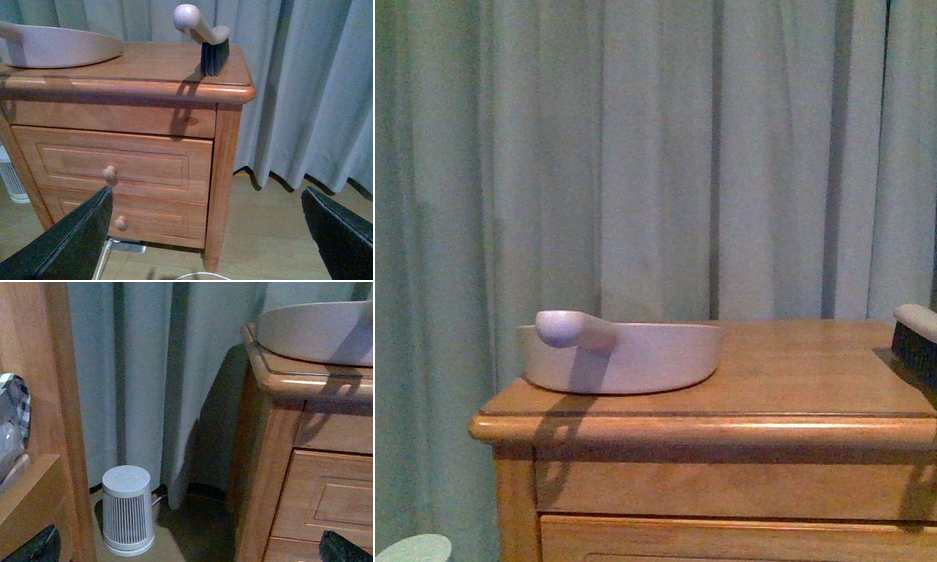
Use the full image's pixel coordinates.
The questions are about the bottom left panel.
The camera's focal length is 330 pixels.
[request] Estimate the small white slatted canister at 126,519's real width, not how big it looks in the image. Answer in centimeters. Say it as you would aloud.
[reply] Twelve centimetres.
[request] What is the maximum extent of the small white slatted canister at 126,519, in centimeters? Say it as you would aloud.
[reply] Twenty-two centimetres.
[request] Of the small white slatted canister at 126,519 and the nightstand at 324,483, which one is farther from the camera?
[reply] The small white slatted canister.
[request] Camera distance of the wooden post at 66,433, in centimeters? Say it as you would aloud.
[reply] Forty centimetres.
